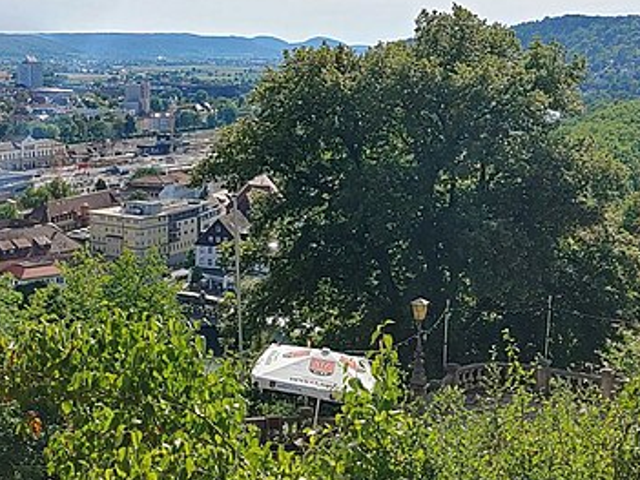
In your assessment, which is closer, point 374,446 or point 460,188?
point 374,446

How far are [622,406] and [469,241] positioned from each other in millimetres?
14129

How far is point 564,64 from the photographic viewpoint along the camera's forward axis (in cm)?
2331

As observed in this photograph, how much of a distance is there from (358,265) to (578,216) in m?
4.51

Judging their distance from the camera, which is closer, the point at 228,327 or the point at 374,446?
the point at 374,446

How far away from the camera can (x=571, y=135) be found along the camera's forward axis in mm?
22410

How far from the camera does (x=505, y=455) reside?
212 inches

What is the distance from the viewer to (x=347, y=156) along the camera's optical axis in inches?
835

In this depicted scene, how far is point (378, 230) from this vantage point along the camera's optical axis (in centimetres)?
2055

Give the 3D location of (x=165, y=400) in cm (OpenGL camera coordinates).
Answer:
(-86, -89, -550)

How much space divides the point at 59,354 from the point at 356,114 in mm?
15694

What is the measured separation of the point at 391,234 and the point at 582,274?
399 centimetres

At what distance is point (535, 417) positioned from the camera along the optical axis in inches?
230

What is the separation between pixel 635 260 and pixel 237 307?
8443mm

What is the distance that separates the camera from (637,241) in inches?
868

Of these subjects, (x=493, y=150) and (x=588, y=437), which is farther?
(x=493, y=150)

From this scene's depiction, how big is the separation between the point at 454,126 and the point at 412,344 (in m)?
4.56

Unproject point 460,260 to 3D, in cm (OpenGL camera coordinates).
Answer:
(279, -40, -2055)

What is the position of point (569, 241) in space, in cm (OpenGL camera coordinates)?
(507, -3, -2118)

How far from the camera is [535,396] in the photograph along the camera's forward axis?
6.56 meters

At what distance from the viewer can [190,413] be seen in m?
5.44
